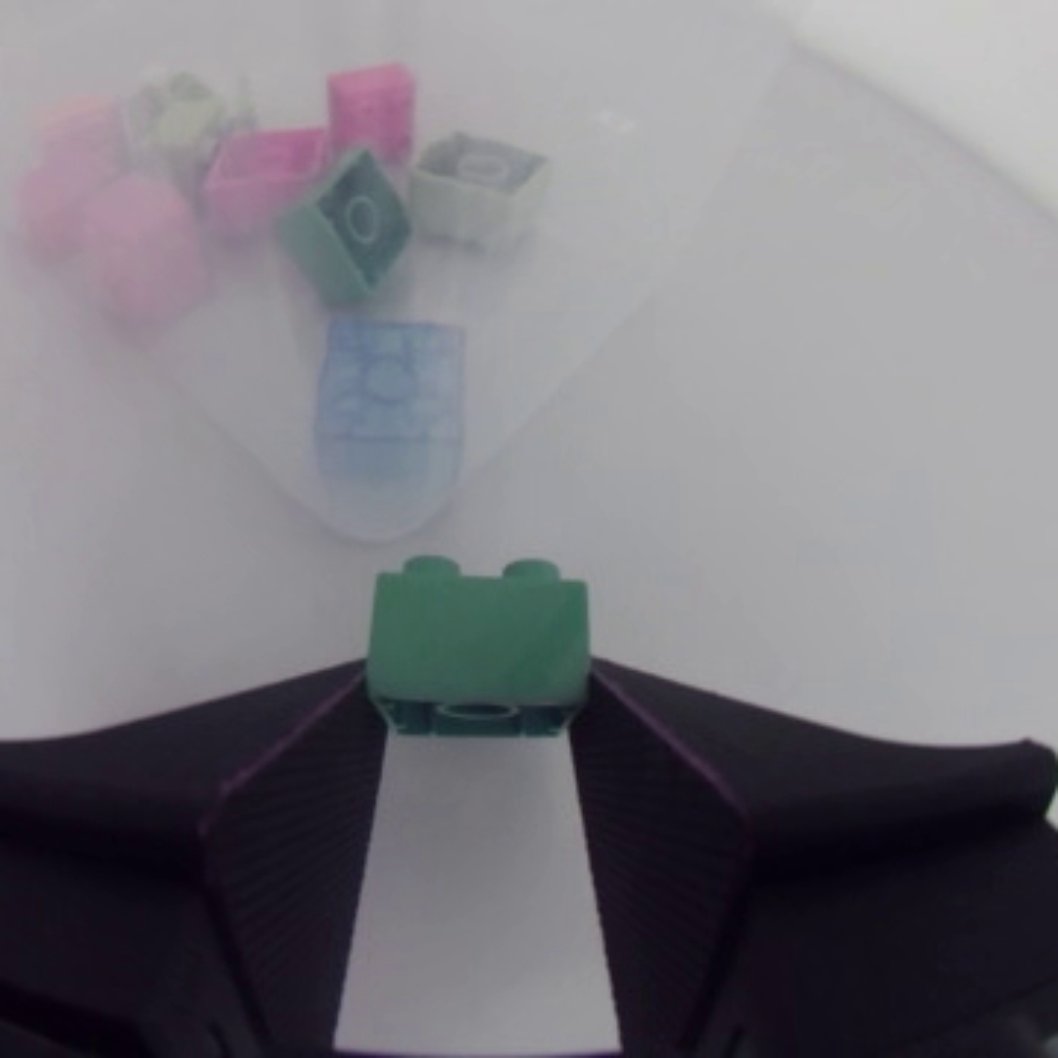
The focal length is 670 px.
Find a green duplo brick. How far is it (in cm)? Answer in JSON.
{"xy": [480, 633], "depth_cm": 9.4}
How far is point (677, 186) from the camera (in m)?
0.24
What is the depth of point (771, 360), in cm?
19.2
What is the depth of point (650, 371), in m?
0.18
